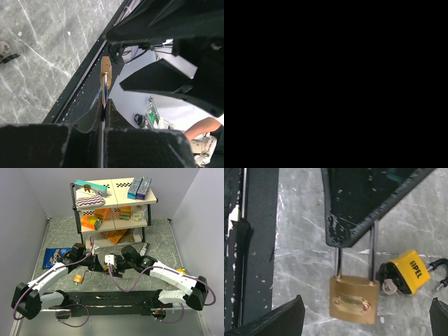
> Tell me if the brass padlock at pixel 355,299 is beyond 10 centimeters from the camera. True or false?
true
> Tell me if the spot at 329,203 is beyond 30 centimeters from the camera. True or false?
false
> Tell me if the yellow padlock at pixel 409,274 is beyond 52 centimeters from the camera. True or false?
false
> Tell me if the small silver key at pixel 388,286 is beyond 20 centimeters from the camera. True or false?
true
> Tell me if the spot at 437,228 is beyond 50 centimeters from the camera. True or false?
false
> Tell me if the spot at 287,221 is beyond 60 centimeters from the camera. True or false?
false
